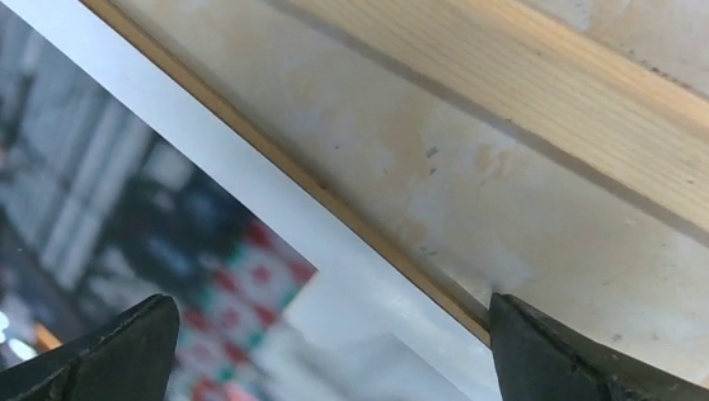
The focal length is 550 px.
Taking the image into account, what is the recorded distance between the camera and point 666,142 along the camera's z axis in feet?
0.411

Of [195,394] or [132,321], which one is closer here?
[132,321]

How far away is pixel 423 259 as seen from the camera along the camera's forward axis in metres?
0.151

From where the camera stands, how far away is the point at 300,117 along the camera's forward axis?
0.147 metres

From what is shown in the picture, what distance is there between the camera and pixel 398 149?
143 millimetres

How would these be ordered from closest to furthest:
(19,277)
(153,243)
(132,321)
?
(132,321), (153,243), (19,277)

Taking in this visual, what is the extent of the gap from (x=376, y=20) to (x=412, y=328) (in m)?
0.084

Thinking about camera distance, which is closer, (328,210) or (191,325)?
(328,210)

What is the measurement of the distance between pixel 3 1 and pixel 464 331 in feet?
0.537

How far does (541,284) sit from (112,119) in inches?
5.14

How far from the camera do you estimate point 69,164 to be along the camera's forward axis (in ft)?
0.563

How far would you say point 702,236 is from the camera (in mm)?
130

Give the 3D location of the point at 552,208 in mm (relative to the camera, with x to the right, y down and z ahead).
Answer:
(48, 2, 137)

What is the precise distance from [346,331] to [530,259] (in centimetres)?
5.7

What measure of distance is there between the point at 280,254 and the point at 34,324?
0.374ft

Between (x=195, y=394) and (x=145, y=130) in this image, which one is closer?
(x=145, y=130)

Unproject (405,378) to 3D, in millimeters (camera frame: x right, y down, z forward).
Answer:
(15, 54, 163)

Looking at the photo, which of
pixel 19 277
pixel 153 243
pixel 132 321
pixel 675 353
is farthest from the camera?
pixel 19 277

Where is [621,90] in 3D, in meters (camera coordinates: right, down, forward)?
(0.059, -0.024, 0.124)

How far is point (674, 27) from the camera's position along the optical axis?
11.8 centimetres

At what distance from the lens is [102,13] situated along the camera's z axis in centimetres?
15.1

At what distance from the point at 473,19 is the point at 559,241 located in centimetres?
5.8

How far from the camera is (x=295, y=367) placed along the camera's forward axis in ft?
0.564
